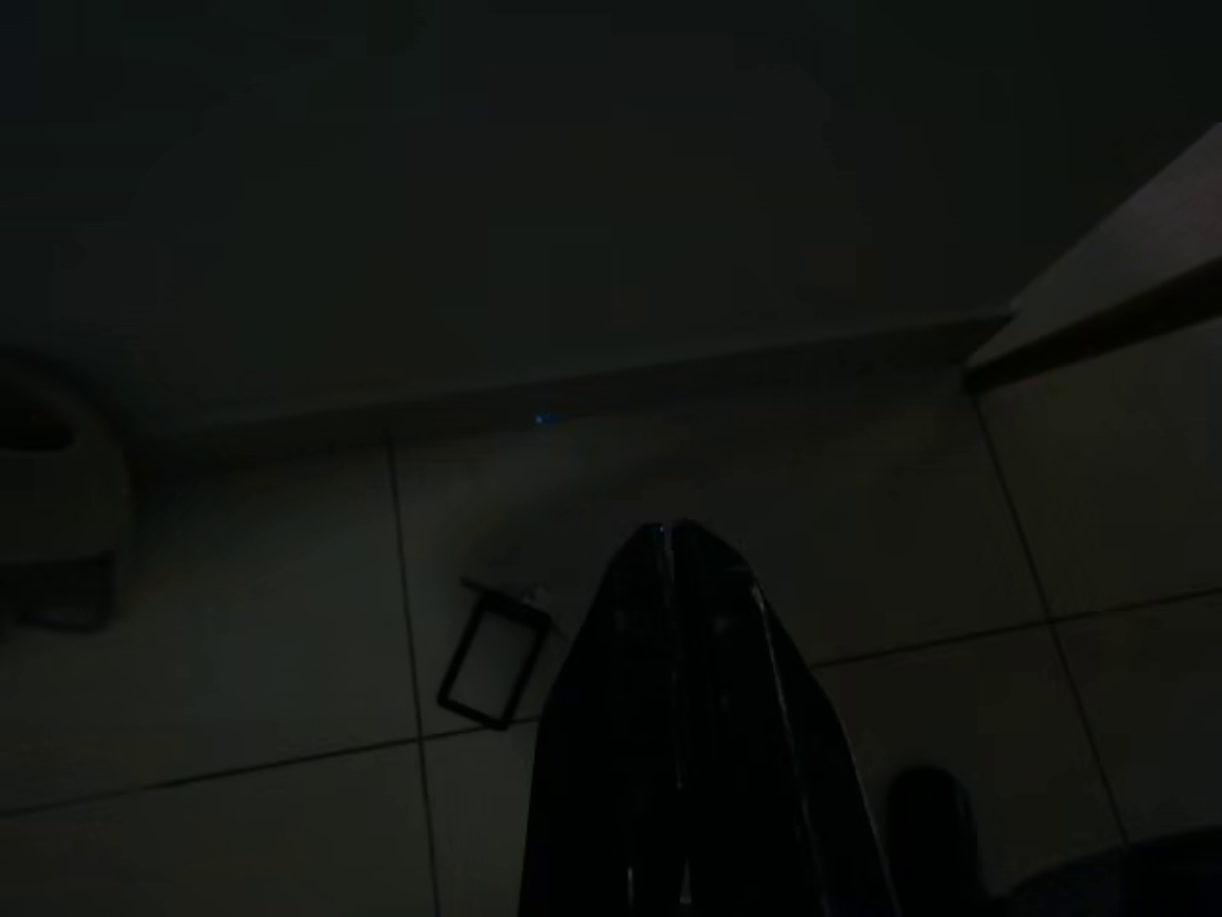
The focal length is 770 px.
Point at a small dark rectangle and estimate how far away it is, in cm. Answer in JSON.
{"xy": [495, 652], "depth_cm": 67.5}
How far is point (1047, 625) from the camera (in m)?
0.738
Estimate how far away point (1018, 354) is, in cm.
74.5
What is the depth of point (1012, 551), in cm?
75.8
